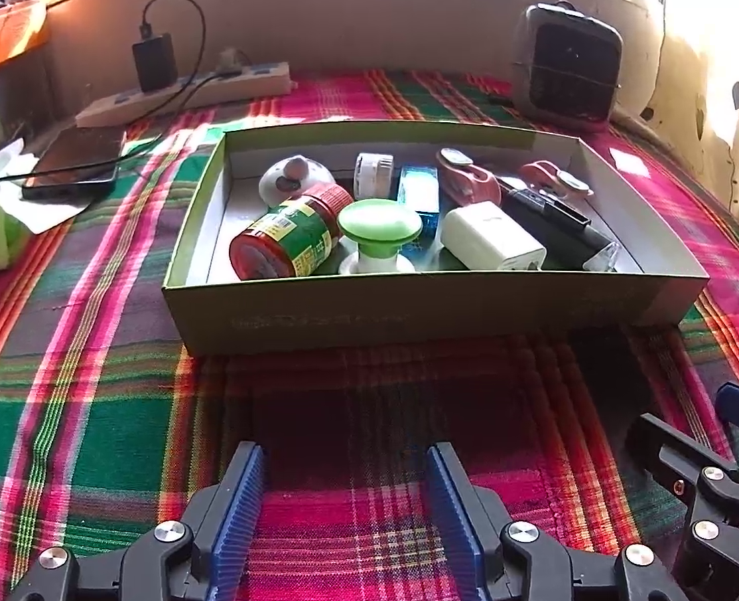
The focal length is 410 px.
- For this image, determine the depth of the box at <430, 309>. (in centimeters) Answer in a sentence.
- Along the camera's viewing axis, the box at <430, 309> is 14.1 cm out.
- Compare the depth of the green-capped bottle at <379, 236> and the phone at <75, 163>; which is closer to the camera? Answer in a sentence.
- Between the green-capped bottle at <379, 236> and the phone at <75, 163>, the one more in the foreground is the green-capped bottle.
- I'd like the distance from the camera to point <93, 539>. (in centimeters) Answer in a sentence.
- From the lens, point <93, 539> is about 9.3 cm away.
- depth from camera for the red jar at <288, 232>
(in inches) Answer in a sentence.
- The range from the camera to the red jar at <288, 232> is 6.0 in.
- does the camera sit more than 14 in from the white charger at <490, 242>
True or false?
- False.
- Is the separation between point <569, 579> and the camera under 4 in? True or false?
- True.
